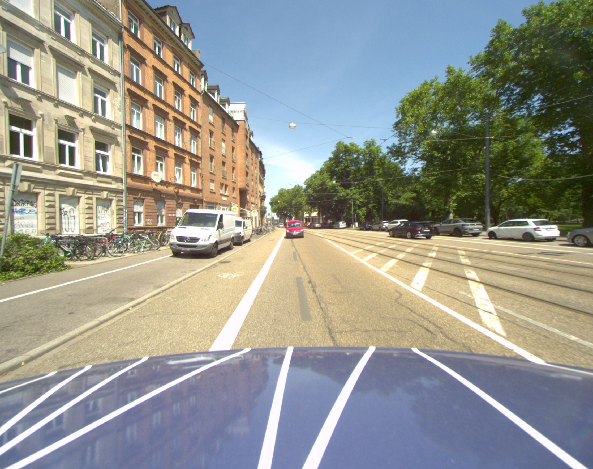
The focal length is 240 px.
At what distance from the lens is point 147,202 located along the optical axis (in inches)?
700

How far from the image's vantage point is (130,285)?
6.76 metres

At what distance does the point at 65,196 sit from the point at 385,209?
43761 mm

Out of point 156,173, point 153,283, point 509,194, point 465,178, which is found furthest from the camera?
point 509,194

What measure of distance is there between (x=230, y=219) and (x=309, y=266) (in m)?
6.48

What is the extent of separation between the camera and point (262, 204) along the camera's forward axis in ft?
163

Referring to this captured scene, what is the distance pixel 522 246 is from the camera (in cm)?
1510

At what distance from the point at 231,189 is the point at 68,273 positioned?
81.2ft

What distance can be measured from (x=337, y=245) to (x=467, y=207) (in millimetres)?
58367

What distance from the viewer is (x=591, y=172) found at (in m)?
23.8

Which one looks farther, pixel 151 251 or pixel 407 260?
pixel 151 251

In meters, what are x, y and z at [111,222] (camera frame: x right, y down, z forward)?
(-11.93, -0.77, 15.25)

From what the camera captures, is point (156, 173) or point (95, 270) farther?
point (156, 173)

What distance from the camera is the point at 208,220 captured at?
41.3 feet

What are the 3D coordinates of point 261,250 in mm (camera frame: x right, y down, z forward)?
(-2296, 978, 15452)

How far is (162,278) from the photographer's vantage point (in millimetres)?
7243

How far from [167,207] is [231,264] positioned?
12.7 m

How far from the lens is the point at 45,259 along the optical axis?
749cm

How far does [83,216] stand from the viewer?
13.6 m

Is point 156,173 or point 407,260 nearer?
point 407,260

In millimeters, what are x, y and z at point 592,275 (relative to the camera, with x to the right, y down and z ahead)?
(8523, 1181, 7221)

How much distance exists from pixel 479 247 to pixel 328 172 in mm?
46294

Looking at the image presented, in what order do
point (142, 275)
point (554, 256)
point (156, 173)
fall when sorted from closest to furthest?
point (142, 275) → point (554, 256) → point (156, 173)
